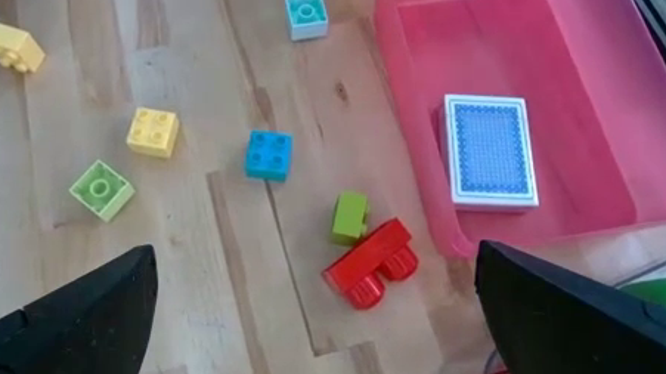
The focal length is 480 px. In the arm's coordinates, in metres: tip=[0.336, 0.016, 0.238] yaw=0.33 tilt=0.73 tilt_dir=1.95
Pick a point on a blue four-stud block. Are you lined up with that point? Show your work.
Blue four-stud block: pixel (270, 142)
Where the gripper would land if lowered vertically: (313, 341)
Offset right in the picture ≈ -0.030 m
Offset up in the picture ≈ 0.144 m
Picture right, in the arm's axes = (cos(yaw), sin(yaw)) = (cos(0.33), sin(0.33)) = (0.946, 0.324)
Picture up, in the arm's axes = (-sin(yaw), cos(yaw)) = (-0.324, 0.946)
Move = offset right × picture right + offset up × picture up = -0.030 × (0.946, 0.324) + 0.144 × (-0.324, 0.946) = (-0.075, 0.127) m
Goal = tip + move = (0.336, 0.016) + (-0.075, 0.127) = (0.261, 0.143) m
Distance to move = √((-0.075)² + 0.127²) = 0.147 m
Lined up (within 0.02 m)? 0.147 ≥ 0.02, so no
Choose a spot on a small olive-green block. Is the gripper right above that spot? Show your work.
Small olive-green block: pixel (102, 191)
Where the gripper would land if lowered vertically: (313, 341)
Offset right in the picture ≈ -0.155 m
Offset up in the picture ≈ 0.105 m
Picture right, in the arm's axes = (cos(yaw), sin(yaw)) = (cos(0.33), sin(0.33)) = (0.946, 0.324)
Picture up, in the arm's axes = (-sin(yaw), cos(yaw)) = (-0.324, 0.946)
Move = offset right × picture right + offset up × picture up = -0.155 × (0.946, 0.324) + 0.105 × (-0.324, 0.946) = (-0.181, 0.049) m
Goal = tip + move = (0.336, 0.016) + (-0.181, 0.049) = (0.155, 0.065) m
Distance to move = √((-0.181)² + 0.049²) = 0.188 m
Lined up (within 0.02 m)? 0.188 ≥ 0.02, so no
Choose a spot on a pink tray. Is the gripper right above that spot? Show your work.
Pink tray: pixel (507, 17)
Where the gripper would land if lowered vertically: (313, 341)
Offset right in the picture ≈ 0.183 m
Offset up in the picture ≈ 0.282 m
Picture right, in the arm's axes = (cos(yaw), sin(yaw)) = (cos(0.33), sin(0.33)) = (0.946, 0.324)
Picture up, in the arm's axes = (-sin(yaw), cos(yaw)) = (-0.324, 0.946)
Move = offset right × picture right + offset up × picture up = 0.183 × (0.946, 0.324) + 0.282 × (-0.324, 0.946) = (0.082, 0.326) m
Goal = tip + move = (0.336, 0.016) + (0.082, 0.326) = (0.418, 0.342) m
Distance to move = √(0.082² + 0.326²) = 0.336 m
Lined up (within 0.02 m)? 0.336 ≥ 0.02, so no
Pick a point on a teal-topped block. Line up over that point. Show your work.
Teal-topped block: pixel (306, 8)
Where the gripper would land if lowered vertically: (313, 341)
Offset right in the picture ≈ -0.001 m
Offset up in the picture ≈ 0.270 m
Picture right, in the arm's axes = (cos(yaw), sin(yaw)) = (cos(0.33), sin(0.33)) = (0.946, 0.324)
Picture up, in the arm's axes = (-sin(yaw), cos(yaw)) = (-0.324, 0.946)
Move = offset right × picture right + offset up × picture up = -0.001 × (0.946, 0.324) + 0.270 × (-0.324, 0.946) = (-0.088, 0.255) m
Goal = tip + move = (0.336, 0.016) + (-0.088, 0.255) = (0.248, 0.271) m
Distance to move = √((-0.088)² + 0.255²) = 0.270 m
Lined up already (within 0.02 m)? 0.270 ≥ 0.02, so no
